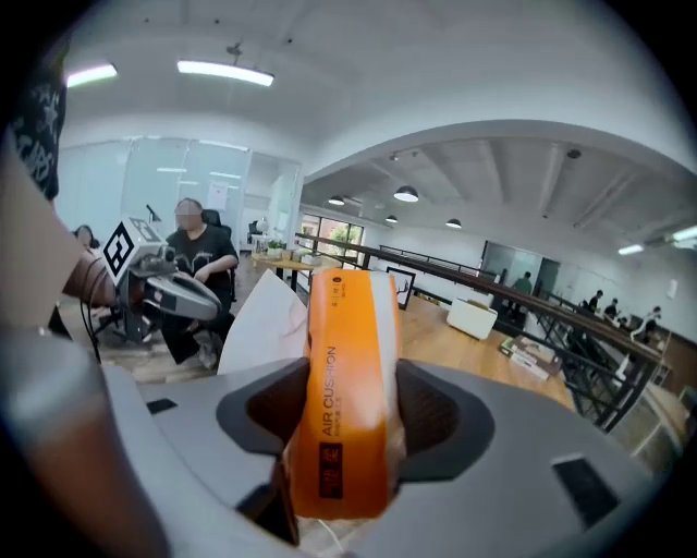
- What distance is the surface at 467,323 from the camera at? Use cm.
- 65.7 centimeters
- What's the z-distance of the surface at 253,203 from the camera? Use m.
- 3.131 meters
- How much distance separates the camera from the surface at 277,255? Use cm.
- 159.9 centimeters
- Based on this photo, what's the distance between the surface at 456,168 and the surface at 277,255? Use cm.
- 500.6 centimeters
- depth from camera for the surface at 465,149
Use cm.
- 275.8 centimeters
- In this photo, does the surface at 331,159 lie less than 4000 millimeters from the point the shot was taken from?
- Yes
